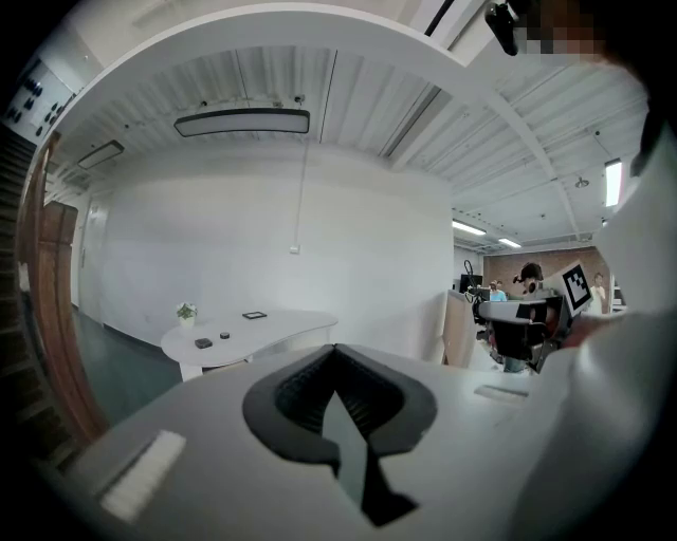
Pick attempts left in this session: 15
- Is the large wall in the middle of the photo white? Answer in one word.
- Yes
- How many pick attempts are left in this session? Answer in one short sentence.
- There are 15 pick attempts left.
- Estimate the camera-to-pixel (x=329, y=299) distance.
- 154 cm.
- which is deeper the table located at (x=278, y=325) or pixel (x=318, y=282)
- Pixel (x=318, y=282).
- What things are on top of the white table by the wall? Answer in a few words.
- A potted plant, two small dark objects, a flat dark-edged item
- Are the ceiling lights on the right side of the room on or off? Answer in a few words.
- They are on.
